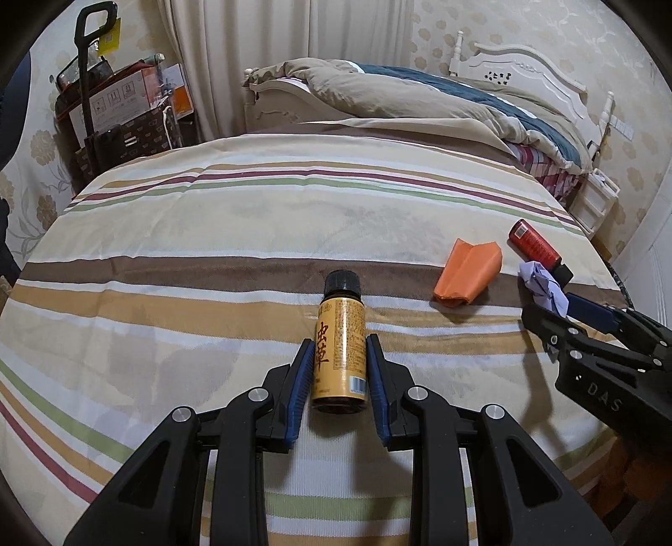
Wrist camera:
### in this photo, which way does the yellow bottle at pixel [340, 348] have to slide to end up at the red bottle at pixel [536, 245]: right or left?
Right.

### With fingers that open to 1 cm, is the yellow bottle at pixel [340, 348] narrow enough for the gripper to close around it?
Nope.

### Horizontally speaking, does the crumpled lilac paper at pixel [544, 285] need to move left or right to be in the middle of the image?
Left.

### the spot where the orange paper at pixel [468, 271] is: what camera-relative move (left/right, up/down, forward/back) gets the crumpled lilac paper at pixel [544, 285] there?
6.2 cm left, 0.9 cm up, 0.8 cm forward.

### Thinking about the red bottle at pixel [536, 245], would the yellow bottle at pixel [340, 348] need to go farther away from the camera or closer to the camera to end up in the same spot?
Farther.

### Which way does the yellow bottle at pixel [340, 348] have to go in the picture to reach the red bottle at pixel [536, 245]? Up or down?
Up.

